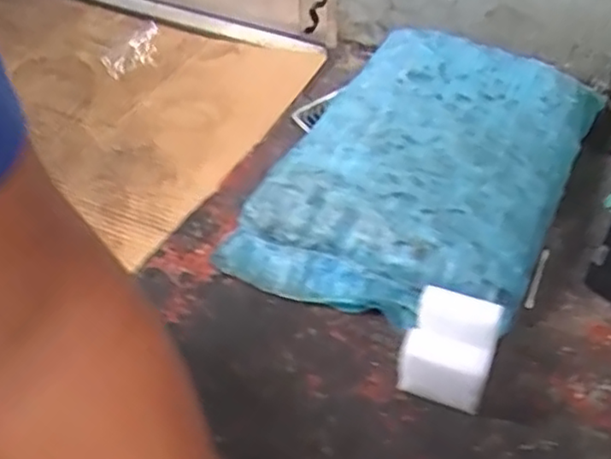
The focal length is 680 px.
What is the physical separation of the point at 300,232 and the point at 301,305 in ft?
0.229

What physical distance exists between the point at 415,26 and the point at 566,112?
224 millimetres

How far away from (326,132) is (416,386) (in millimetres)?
293

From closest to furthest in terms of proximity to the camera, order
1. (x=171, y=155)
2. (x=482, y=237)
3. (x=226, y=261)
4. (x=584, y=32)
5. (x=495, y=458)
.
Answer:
(x=495, y=458) < (x=482, y=237) < (x=226, y=261) < (x=584, y=32) < (x=171, y=155)

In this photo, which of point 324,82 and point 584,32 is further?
point 324,82

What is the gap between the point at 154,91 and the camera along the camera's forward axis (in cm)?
102.6

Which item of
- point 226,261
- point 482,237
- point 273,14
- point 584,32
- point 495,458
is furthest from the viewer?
point 273,14

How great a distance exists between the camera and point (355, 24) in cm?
91.3

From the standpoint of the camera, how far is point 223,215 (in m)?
0.703

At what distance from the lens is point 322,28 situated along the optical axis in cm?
100.2

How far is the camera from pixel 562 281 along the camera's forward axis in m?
0.644

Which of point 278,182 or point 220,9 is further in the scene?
point 220,9

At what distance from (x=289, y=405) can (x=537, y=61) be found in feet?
1.581

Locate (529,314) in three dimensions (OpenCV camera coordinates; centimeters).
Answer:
(20.2, 7.6, 61.7)

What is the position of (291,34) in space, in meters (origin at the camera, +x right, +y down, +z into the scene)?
(-0.021, -0.294, 1.024)

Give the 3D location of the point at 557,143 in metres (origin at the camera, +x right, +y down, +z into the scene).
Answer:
(0.258, -0.088, 0.697)

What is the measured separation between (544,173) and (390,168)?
15.0 cm

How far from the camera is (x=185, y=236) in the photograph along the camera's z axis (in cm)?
69.7

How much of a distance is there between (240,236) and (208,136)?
28.5 cm

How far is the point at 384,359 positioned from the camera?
585 mm

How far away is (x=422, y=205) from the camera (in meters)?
0.622

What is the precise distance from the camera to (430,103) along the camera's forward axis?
71.1 centimetres

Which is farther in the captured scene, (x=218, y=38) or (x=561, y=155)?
(x=218, y=38)
